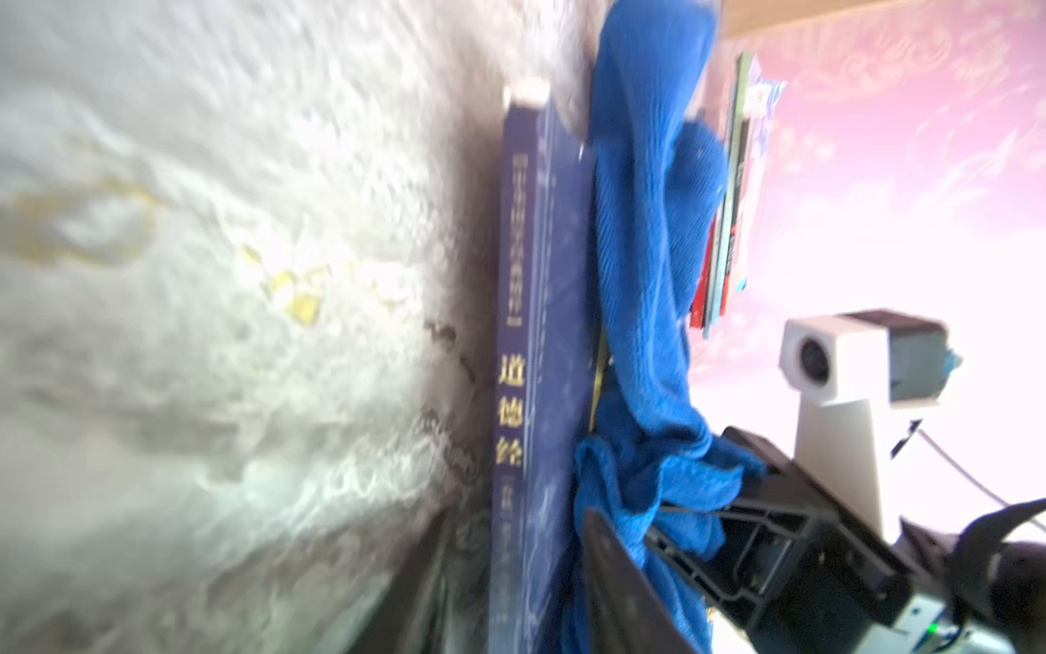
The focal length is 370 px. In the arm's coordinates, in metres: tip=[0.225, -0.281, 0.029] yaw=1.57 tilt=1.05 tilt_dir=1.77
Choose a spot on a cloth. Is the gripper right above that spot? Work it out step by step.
Cloth: at (655, 457)
Where the gripper would land: (463, 501)
Error right in the picture ≈ 0.065 m
Error up in the picture ≈ -0.012 m (measured in the arm's xy plane; from this camera angle, the point appears above the landing spot)
Picture right, in the arm's axes = (cos(yaw), sin(yaw)) = (cos(1.57), sin(1.57)) = (0.001, 1.000)
Picture up, in the arm's axes = (-sin(yaw), cos(yaw)) = (-1.000, 0.001)
Move = error right × picture right + error up × picture up = 0.065 × (0.001, 1.000) + (-0.012) × (-1.000, 0.001) = (0.012, 0.065) m
Target = tip + move = (0.225, -0.281) + (0.012, 0.065) = (0.237, -0.216) m
Length of the move = √(0.012² + 0.065²) = 0.066 m
Lined up (within 0.02 m)? 0.066 ≥ 0.02, so no
